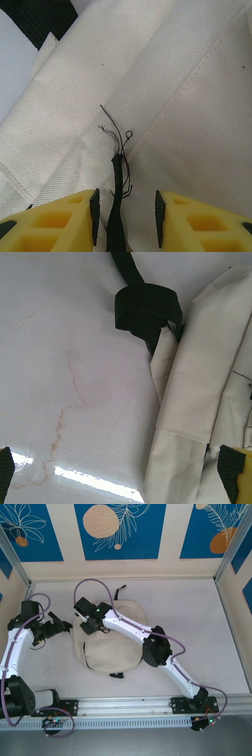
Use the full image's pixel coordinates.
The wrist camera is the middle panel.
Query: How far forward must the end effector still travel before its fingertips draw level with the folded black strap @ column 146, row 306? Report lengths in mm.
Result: around 115 millimeters
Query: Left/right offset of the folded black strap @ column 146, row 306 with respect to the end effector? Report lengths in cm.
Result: 2.6 centimeters right
